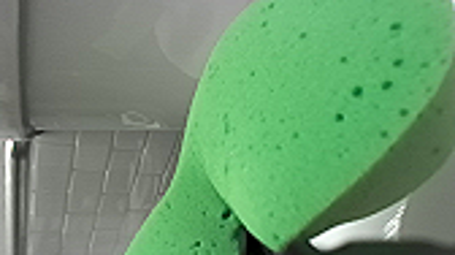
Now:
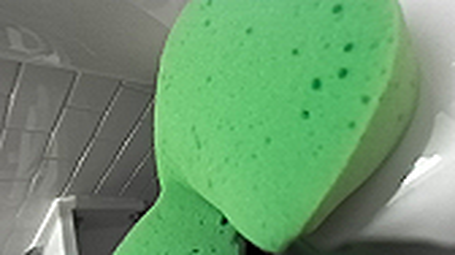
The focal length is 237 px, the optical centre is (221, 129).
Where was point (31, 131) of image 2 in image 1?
[152, 174]
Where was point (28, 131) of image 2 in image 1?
[150, 174]
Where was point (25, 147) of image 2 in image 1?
[149, 186]
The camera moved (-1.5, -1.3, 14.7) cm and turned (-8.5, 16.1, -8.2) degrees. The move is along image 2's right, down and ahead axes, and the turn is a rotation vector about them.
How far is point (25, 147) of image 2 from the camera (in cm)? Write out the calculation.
In image 1: (149, 186)
Lens distortion: small
Without the rotation = (149, 186) rotated by (8.5, -16.1, 8.2) degrees = (64, 138)
Shift in x = 64 - 25 = 39 px
Pixels from centre = 64 - 221 = -157 px
Depth = (focal length · move right - pixels from centre · move ahead) / shift = (237 · (-1.5) - (-157) · 14.7) / 39 = (-355.5 - (-2307.9)) / 39 = 1952.4 / 39 = 50.1 cm
